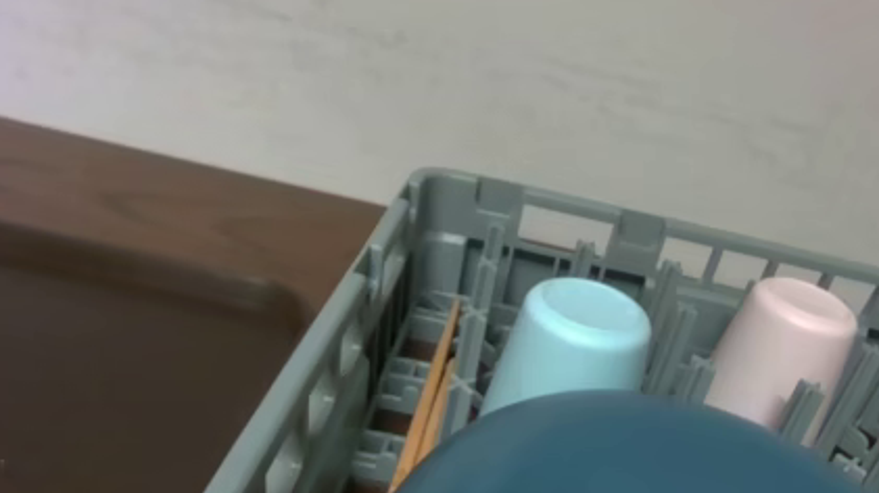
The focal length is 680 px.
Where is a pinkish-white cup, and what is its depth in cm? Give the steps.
Position in the image: (786, 343)
Endpoints: (727, 330), (839, 376)
Size in the image = √((839 - 727)² + (376 - 330)²) = 121 px
Actual size ≈ 6.0 cm
Depth = focal length · actual size / size in the image = 680 · 6.0 / 121 = 33.7 cm
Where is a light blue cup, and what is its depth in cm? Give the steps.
Position in the image: (577, 345)
Endpoints: (507, 348), (649, 326)
Size in the image = √((649 - 507)² + (348 - 326)²) = 144 px
Actual size ≈ 6.2 cm
Depth = focal length · actual size / size in the image = 680 · 6.2 / 144 = 29.3 cm
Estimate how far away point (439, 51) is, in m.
0.549
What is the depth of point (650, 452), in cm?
21.3
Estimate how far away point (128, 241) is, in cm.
46.2
